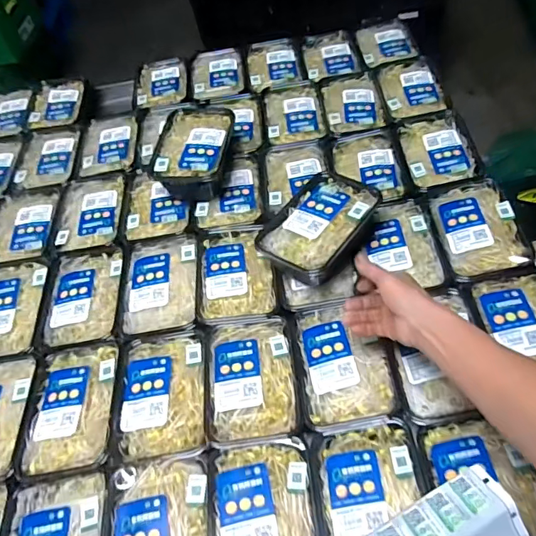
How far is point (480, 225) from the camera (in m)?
0.69
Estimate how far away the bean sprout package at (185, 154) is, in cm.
82.4
